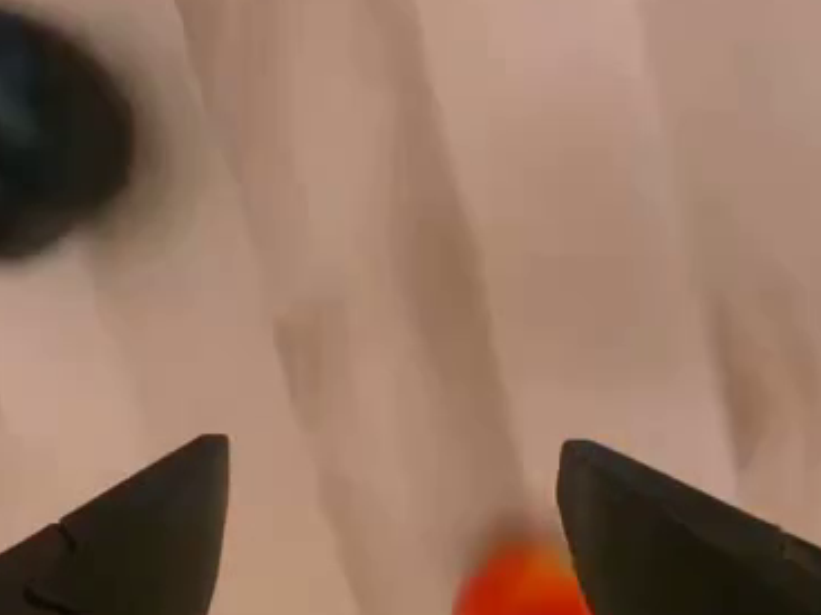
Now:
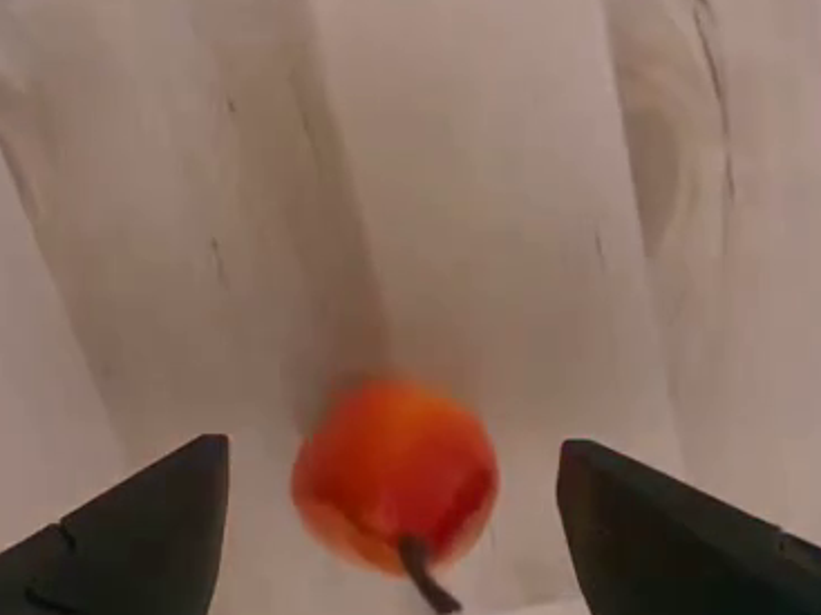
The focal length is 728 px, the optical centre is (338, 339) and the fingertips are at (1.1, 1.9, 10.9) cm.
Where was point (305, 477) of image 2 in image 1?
[460, 609]
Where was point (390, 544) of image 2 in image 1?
out of view
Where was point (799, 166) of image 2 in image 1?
out of view
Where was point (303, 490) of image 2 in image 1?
out of view
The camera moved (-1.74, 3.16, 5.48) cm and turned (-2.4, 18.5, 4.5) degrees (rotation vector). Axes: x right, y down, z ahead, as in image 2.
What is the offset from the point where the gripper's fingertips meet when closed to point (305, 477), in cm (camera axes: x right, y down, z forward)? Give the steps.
Match in image 1: (460, 609)
Lens distortion: small
Corrected for the turn = (460, 609) rotated by (2.4, -18.5, -4.5) degrees = (242, 572)
Shift in y = 572 - 477 = 95 px
Pixels from centre = 572 - 339 = 233 px
Depth = (focal length * move down - pixels from centre * move ahead) / shift = (728 * 3.16 - 233 * 5.48) / 95 = (2300.48 - 1276.84) / 95 = 1023.64 / 95 = 10.8 cm
Right of the camera = (x - centre x) * depth / focal length = (305 - 338) * 10.8 / 728 = -0.5 cm
Down from the camera = (y - centre y) * depth / focal length = (477 - 339) * 10.8 / 728 = 2.0 cm
Offset = (right, down, depth) - fingertips = (-0.5, 2.0, 10.8) - (1.1, 1.9, 10.9) = (-1.6, 0.1, -0.1) cm
Would the fingertips close on that exact spot? yes
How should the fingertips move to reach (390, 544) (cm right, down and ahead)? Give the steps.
Match in image 1: out of view, so can't triangulate
Estimated depth: about 11.1 cm
Right of the camera = (x - centre x) * depth / focal length = (390 - 338) * 11.1 / 728 = 0.8 cm
Down from the camera = (y - centre y) * depth / focal length = (544 - 339) * 11.1 / 728 = 3.1 cm
Offset = (right, down, depth) - fingertips = (0.8, 3.1, 11.1) - (1.1, 1.9, 10.9) = (-0.3, 1.2, 0.2) cm
Would the fingertips close on that exact spot? maybe
